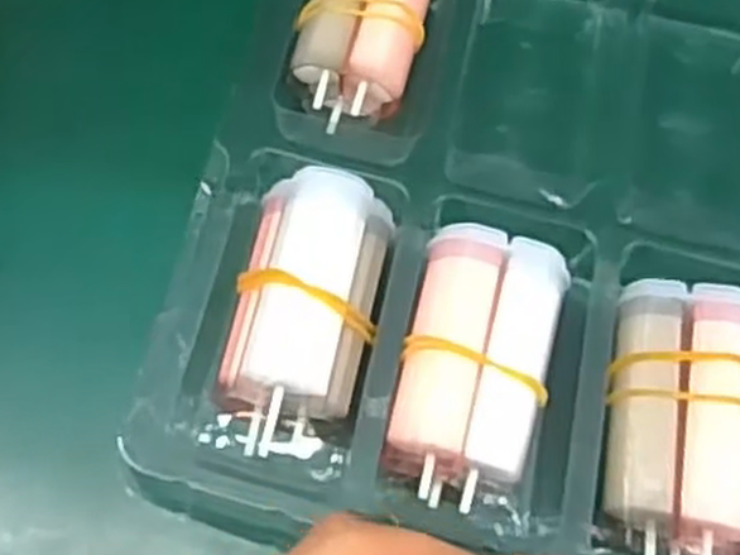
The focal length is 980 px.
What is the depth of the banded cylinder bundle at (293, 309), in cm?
26.1
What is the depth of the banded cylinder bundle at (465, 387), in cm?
25.7
